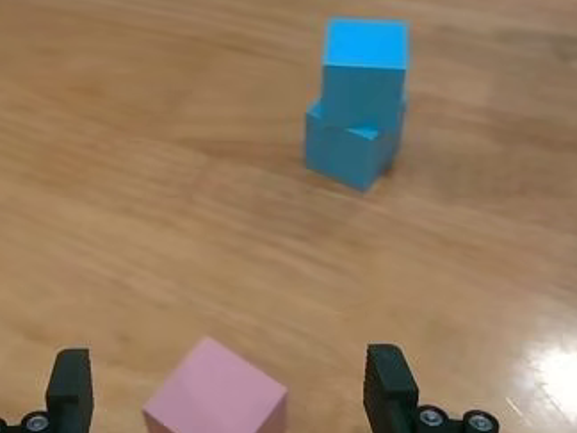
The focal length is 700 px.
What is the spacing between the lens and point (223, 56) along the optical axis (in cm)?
35.8

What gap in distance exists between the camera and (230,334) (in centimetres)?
25.0

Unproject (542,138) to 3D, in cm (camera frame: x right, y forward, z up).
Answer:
(10.8, 31.9, 3.4)

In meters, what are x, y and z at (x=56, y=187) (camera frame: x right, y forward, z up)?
(-0.102, 0.295, 0.012)

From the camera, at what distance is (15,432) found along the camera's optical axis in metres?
0.141

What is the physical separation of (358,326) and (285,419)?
1.99 inches

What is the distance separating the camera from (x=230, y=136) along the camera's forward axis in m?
0.318

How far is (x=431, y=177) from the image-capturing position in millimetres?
302

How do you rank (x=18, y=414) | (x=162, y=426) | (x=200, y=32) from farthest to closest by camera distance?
(x=200, y=32) > (x=18, y=414) > (x=162, y=426)

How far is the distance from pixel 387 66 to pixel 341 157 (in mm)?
48

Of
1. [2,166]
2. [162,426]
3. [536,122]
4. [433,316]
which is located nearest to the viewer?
[162,426]

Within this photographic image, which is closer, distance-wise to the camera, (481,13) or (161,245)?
(161,245)

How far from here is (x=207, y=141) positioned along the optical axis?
1.034ft

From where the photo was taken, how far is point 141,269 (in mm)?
268

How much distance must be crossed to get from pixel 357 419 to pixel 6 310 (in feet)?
0.433

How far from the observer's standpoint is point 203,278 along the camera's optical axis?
26.5cm

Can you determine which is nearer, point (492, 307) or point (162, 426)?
point (162, 426)

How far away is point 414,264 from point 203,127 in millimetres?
115

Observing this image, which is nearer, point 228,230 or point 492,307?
point 492,307

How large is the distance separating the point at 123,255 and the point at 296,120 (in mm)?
105

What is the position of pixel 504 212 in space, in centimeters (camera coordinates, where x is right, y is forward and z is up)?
(8.4, 29.0, 0.2)

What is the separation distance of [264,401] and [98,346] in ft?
0.246

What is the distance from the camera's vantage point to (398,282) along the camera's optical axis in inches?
10.52
